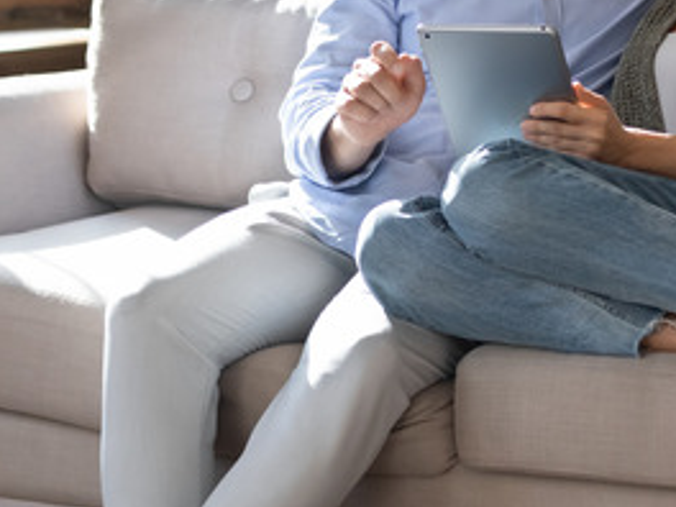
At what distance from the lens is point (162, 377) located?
106 inches

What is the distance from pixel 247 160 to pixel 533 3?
0.54m

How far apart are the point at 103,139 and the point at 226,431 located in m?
0.77

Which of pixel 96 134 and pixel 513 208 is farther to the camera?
pixel 96 134

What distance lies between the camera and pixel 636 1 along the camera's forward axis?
2965mm

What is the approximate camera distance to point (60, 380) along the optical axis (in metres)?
2.94

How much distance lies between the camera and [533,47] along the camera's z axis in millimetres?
2587

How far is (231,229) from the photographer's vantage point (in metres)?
2.90

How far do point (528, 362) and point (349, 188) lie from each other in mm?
392

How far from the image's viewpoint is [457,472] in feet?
8.74

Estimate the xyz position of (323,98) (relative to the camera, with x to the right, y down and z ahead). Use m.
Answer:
(-0.02, -0.18, 2.93)

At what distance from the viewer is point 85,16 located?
191 inches

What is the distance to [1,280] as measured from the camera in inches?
120

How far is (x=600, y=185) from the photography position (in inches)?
101

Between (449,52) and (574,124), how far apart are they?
0.15 metres

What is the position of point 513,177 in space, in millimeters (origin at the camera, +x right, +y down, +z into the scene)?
(178, -77, 2575)

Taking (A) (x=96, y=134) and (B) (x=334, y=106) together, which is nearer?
(B) (x=334, y=106)

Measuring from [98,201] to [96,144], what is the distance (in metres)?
0.10

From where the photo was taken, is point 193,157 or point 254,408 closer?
point 254,408

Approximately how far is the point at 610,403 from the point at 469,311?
0.61ft

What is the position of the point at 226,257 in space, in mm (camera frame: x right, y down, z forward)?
(-122, 4, 2815)
